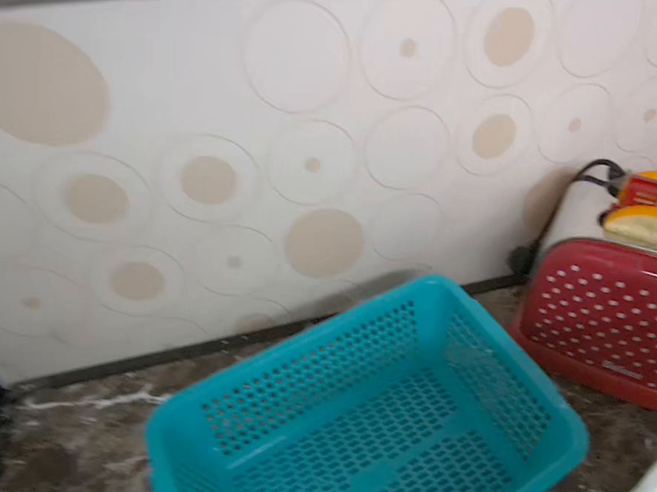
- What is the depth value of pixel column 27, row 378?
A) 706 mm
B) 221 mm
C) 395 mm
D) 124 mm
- A) 706 mm
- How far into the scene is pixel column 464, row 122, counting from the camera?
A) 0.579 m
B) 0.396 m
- A) 0.579 m
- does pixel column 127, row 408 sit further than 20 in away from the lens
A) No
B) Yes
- B) Yes
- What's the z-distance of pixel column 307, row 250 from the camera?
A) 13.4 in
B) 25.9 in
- B) 25.9 in
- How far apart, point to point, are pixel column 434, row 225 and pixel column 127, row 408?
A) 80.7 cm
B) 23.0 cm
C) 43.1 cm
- C) 43.1 cm
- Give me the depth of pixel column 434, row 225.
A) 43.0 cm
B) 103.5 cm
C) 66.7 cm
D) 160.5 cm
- C) 66.7 cm
